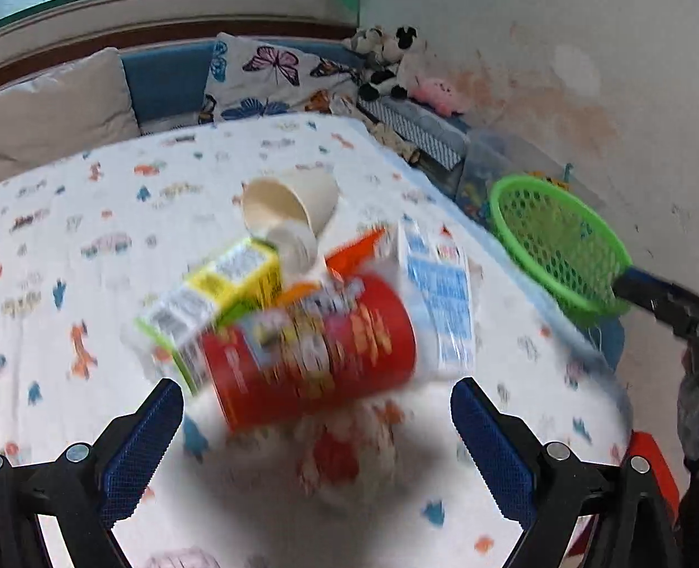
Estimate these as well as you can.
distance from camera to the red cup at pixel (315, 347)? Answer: Roughly 15.9cm
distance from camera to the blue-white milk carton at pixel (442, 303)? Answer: Roughly 22.5cm
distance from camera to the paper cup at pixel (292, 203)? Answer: Roughly 27.3cm
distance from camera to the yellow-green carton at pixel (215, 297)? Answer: Roughly 18.9cm
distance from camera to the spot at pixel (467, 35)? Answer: Roughly 100.5cm
